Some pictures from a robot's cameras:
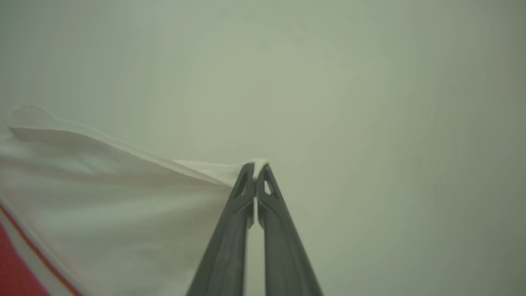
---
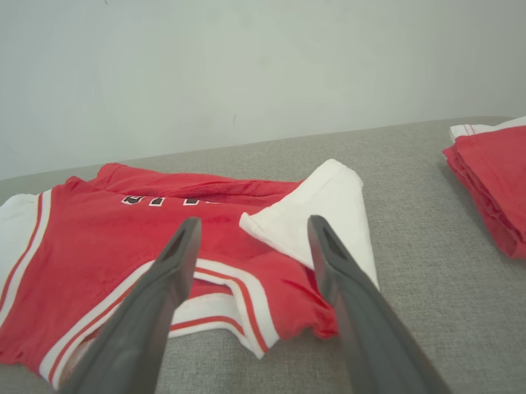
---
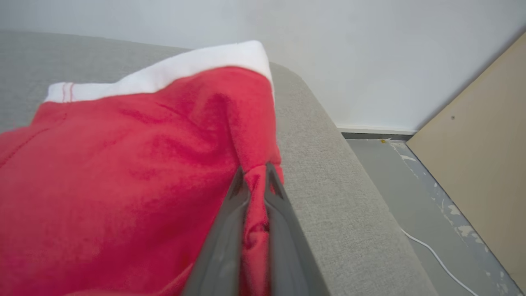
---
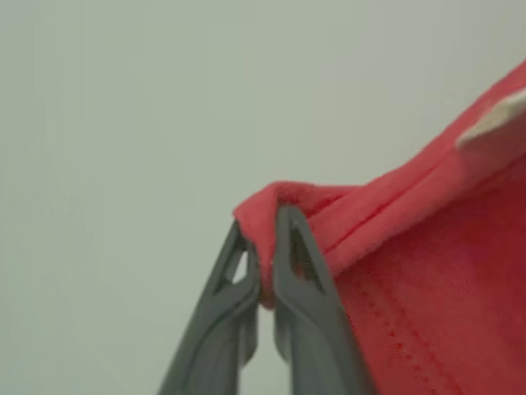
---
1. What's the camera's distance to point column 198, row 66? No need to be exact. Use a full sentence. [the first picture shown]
The camera depth at point column 198, row 66 is 348mm.
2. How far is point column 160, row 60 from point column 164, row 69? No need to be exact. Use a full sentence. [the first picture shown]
The distance separating point column 160, row 60 and point column 164, row 69 is roughly 17mm.
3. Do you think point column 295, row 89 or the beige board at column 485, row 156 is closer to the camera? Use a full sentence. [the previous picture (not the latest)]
Out of point column 295, row 89 and the beige board at column 485, row 156, closest to the camera is point column 295, row 89.
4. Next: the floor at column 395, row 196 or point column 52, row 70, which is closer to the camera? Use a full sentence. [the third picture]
Checking the floor at column 395, row 196 against point column 52, row 70, the one with less depth is point column 52, row 70.
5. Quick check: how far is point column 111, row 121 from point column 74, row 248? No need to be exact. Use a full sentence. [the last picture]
From point column 111, row 121 to point column 74, row 248 it is 109mm.
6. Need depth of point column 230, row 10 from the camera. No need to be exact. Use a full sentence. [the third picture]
Measured from the camera, point column 230, row 10 is 410mm away.
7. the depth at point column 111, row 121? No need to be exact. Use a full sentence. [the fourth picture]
Relative to the camera, point column 111, row 121 sits at a depth of 383mm.
